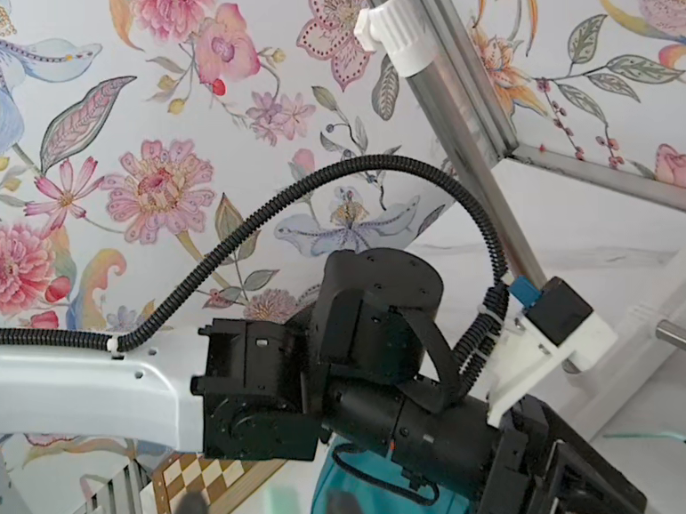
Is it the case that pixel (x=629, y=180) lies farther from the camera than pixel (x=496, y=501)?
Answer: yep
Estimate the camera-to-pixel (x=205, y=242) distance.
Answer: 33.8 inches
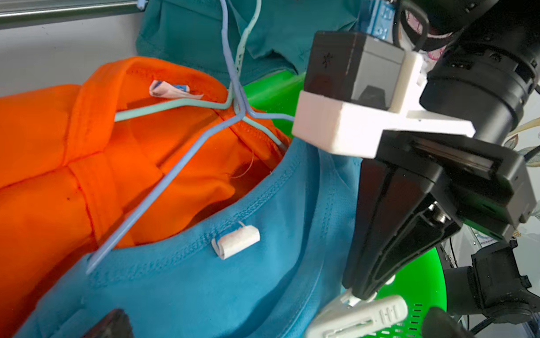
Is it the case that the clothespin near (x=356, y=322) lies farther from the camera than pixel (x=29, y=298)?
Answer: yep
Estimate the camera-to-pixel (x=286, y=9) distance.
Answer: 10.6 inches
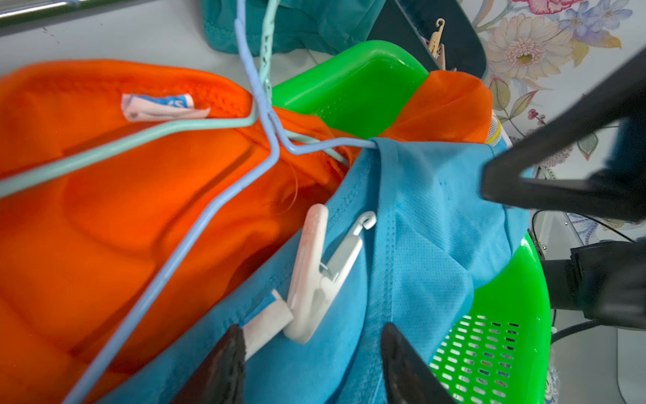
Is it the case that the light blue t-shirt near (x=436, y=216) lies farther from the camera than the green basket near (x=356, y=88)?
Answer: nope
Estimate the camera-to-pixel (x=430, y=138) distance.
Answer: 8.0 inches
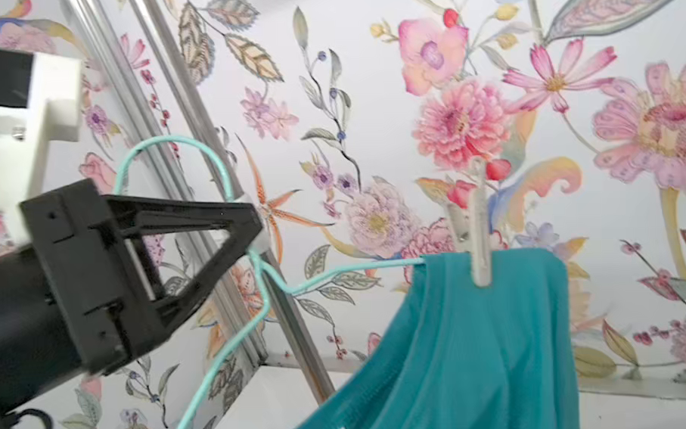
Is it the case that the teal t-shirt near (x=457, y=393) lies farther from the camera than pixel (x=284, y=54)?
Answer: nope
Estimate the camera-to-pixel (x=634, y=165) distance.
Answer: 22.3 inches
